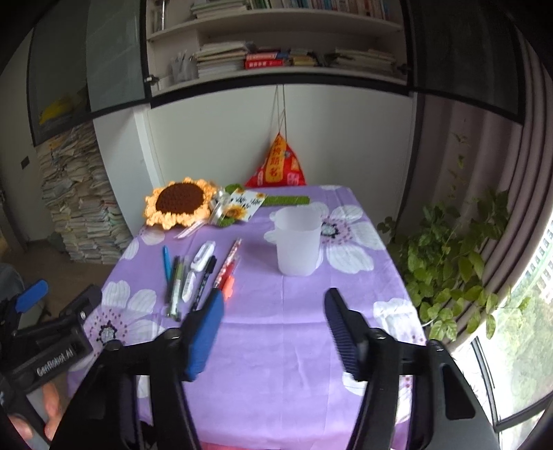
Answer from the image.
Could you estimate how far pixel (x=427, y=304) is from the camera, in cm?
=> 49.9cm.
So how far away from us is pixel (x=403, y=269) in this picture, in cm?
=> 59.9cm.
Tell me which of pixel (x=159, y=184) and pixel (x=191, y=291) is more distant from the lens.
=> Pixel (x=159, y=184).
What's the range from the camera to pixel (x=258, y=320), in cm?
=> 28.7cm.
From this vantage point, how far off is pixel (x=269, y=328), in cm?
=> 27.6cm.
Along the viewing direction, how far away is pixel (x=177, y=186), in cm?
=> 48.1cm.
